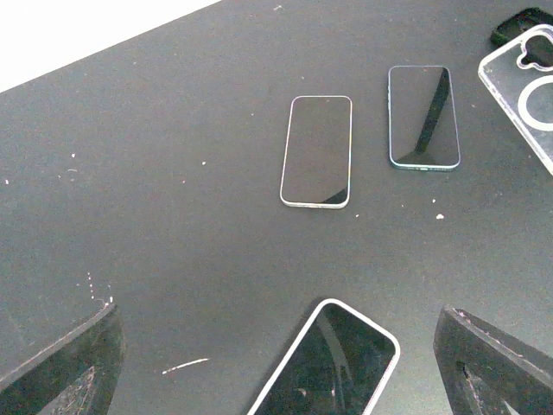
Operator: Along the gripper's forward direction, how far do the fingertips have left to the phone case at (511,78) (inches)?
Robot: around 12.6 inches
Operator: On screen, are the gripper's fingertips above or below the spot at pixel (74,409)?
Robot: above
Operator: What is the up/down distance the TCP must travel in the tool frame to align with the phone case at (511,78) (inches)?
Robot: 1.7 inches up
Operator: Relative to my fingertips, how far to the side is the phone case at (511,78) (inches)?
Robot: 9.8 inches to the right
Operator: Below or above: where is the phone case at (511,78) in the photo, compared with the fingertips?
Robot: above
